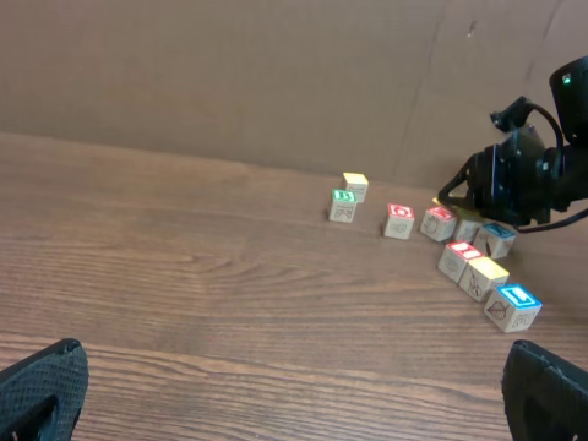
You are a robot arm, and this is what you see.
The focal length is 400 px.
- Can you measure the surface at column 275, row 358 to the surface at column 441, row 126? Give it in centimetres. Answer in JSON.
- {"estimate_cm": 43.9}
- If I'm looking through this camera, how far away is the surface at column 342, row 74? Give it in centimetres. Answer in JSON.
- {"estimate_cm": 55.4}
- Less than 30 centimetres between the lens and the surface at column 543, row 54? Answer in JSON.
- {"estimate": false}
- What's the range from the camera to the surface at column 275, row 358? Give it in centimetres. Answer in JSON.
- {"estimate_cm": 30.3}
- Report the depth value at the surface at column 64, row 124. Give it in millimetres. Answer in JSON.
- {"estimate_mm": 608}
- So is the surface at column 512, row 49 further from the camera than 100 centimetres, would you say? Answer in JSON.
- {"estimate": false}
